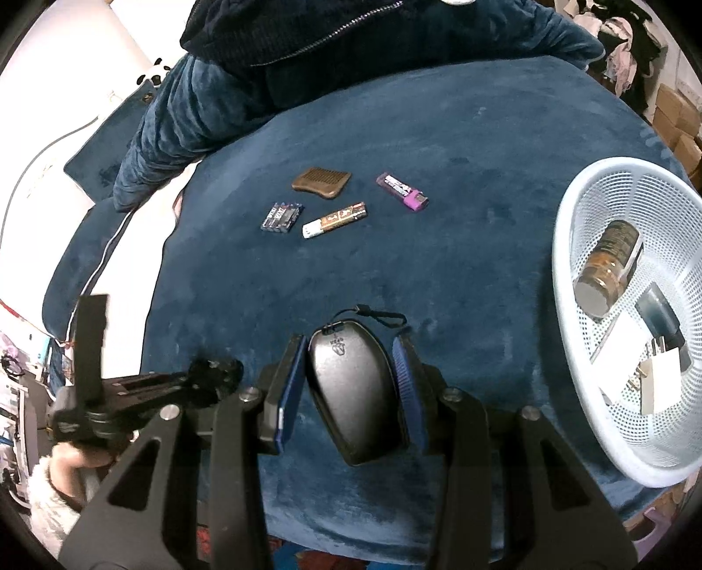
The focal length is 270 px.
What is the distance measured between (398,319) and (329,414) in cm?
14.3

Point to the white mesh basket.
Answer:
(570,307)

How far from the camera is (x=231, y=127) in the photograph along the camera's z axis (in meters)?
0.599

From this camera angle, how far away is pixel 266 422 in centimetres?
6.7

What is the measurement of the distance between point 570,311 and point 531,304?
0.082m

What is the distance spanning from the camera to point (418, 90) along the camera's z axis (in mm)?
427

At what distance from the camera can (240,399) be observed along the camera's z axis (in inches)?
2.93

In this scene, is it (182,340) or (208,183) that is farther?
(208,183)

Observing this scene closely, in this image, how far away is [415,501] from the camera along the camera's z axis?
146 mm

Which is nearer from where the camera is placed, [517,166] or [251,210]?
[517,166]

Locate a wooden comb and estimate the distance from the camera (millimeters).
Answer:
[322, 183], 367 millimeters

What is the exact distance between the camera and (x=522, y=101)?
31.1cm

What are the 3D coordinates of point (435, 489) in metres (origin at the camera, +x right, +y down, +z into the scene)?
(0.065, 0.153, 0.145)

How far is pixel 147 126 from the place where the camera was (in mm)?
576

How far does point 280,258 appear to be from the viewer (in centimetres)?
32.8

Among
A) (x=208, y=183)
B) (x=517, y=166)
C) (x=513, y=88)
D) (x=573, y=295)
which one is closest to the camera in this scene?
(x=573, y=295)

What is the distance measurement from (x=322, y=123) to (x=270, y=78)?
218 millimetres

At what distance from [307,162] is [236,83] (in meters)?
0.357

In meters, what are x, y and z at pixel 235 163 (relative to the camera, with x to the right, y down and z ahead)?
(-0.262, -0.276, 0.555)
